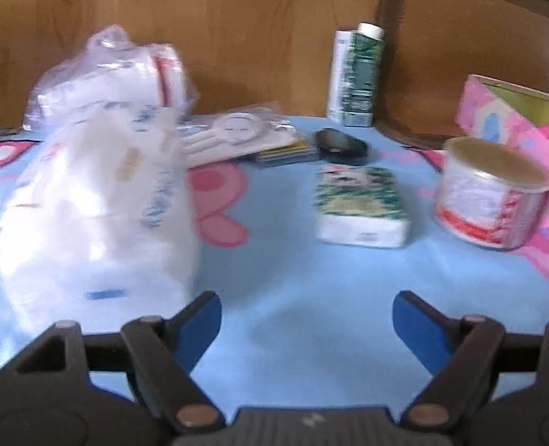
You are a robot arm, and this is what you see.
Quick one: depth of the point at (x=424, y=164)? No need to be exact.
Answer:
Roughly 36 cm
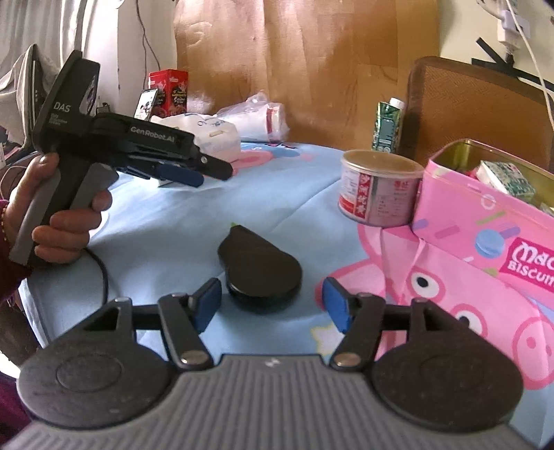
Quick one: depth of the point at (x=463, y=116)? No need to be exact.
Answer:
Roughly 36 cm
